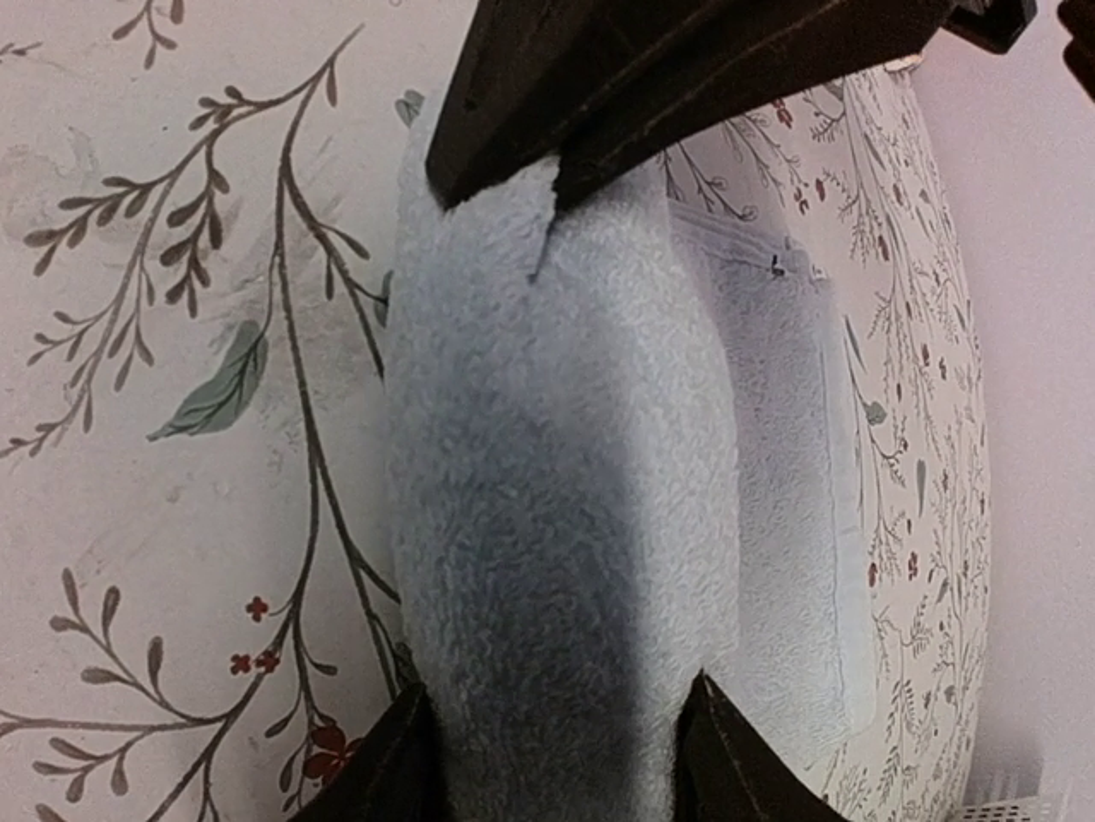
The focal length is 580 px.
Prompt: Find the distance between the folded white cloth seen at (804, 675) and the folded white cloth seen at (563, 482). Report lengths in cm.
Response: 16.3 cm

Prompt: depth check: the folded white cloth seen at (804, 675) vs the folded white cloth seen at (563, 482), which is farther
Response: the folded white cloth seen at (804, 675)

